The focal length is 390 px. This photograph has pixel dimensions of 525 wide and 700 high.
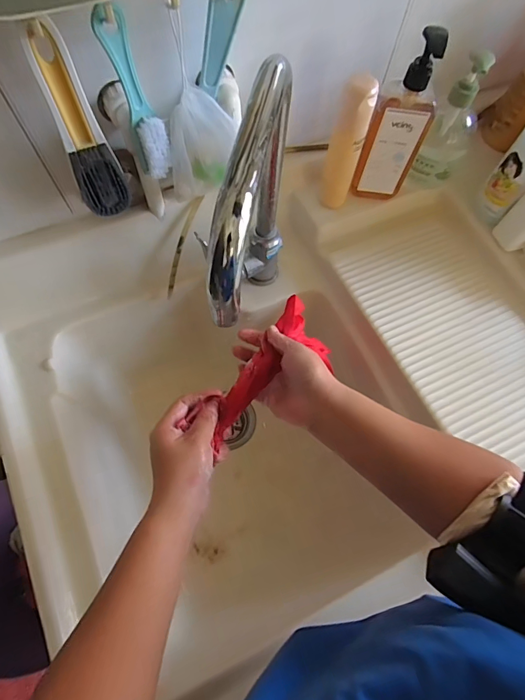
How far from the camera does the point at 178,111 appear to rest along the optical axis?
38.8 cm

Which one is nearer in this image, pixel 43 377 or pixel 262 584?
pixel 43 377

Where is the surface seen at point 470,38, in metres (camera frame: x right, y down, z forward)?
(0.272, -0.408, 0.508)

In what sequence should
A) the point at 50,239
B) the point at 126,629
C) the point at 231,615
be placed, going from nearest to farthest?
the point at 126,629
the point at 50,239
the point at 231,615

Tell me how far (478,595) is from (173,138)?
485 mm

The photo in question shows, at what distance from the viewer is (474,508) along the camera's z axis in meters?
0.293

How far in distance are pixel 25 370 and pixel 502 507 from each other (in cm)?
54.6

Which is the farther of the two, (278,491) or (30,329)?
(278,491)

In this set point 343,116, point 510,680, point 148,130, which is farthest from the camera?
point 343,116

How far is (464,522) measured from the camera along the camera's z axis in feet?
0.975

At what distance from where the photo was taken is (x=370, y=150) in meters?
0.505

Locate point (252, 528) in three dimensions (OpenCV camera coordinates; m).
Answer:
(-0.017, 0.305, 0.661)

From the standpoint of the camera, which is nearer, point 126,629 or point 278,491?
point 126,629

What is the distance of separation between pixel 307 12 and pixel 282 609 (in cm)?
82.6

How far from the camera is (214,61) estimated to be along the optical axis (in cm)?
37.8

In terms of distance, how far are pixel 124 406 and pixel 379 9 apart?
0.668 m

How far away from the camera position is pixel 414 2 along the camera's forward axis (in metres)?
0.458

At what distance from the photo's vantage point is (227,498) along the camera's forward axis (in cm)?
67.7

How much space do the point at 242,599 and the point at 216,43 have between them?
0.724 metres

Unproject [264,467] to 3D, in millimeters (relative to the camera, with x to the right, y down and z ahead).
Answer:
(4, 211, 698)

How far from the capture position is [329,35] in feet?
1.573

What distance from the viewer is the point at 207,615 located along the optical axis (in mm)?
596

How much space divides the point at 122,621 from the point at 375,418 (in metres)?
0.251
